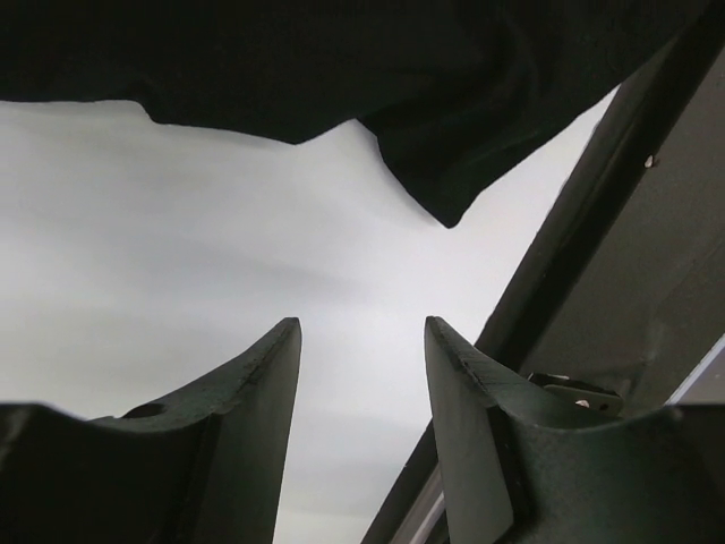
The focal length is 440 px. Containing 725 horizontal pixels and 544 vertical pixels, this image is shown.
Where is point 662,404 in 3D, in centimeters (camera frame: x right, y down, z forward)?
(20.5, 8.9, 30.3)

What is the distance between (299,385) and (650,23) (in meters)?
0.234

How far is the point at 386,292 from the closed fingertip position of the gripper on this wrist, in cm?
8.2

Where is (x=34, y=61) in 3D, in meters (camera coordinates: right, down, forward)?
(-0.114, -0.074, 0.151)

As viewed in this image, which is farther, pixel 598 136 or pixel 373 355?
pixel 373 355

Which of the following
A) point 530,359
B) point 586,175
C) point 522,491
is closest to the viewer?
point 522,491

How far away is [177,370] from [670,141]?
0.273 metres

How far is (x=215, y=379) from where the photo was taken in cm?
9.3

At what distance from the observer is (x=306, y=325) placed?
23.2 cm

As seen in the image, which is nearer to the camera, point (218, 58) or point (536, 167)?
point (218, 58)

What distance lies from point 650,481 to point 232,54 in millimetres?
169

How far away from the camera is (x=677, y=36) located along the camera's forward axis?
0.630 feet

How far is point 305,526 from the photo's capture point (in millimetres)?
313

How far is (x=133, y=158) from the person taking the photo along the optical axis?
0.589 feet

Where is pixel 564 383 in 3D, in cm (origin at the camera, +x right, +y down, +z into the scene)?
(12.6, 6.8, 27.9)

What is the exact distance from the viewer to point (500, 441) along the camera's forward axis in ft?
0.220

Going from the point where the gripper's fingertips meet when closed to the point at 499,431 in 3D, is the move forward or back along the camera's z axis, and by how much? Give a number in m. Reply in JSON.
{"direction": "back", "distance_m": 0.082}

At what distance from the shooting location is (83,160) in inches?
6.95

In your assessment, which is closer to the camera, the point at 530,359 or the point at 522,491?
the point at 522,491

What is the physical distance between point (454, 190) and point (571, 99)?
0.060 m

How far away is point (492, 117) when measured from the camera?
0.589 ft

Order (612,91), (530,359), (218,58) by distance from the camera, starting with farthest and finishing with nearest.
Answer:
(530,359), (612,91), (218,58)

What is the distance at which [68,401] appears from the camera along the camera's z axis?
231 millimetres

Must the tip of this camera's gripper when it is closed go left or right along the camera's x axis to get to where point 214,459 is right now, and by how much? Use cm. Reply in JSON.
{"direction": "left", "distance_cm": 2.1}

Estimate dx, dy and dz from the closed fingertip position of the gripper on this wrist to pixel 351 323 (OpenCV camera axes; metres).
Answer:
(-0.006, 0.008, 0.087)

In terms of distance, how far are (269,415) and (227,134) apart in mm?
125

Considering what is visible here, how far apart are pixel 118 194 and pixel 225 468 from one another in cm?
15.5
